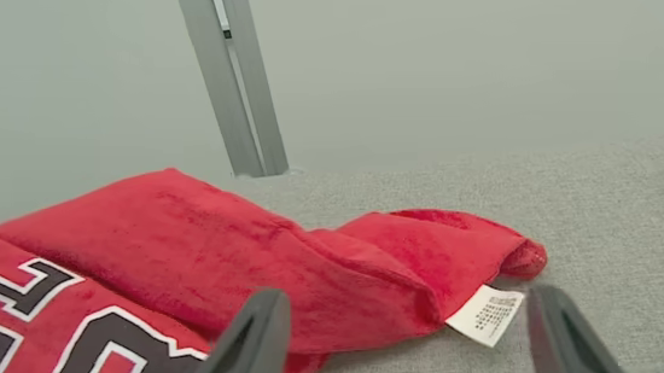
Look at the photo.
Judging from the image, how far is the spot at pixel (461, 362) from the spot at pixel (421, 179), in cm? distance from the spot at pixel (461, 362) to the spot at pixel (421, 179) is roughly 20 centimetres
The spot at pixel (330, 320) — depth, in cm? The camera sees the spot at pixel (330, 320) at a depth of 24 centimetres.
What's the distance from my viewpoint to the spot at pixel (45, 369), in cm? The spot at pixel (45, 369) has a depth from the camera of 23 centimetres.
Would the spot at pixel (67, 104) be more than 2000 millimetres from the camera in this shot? No
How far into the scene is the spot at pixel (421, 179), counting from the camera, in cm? The spot at pixel (421, 179) lies at roughly 43 centimetres from the camera.
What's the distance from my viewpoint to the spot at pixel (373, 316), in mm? In this image, the depth of the spot at pixel (373, 316) is roughly 243 millimetres.
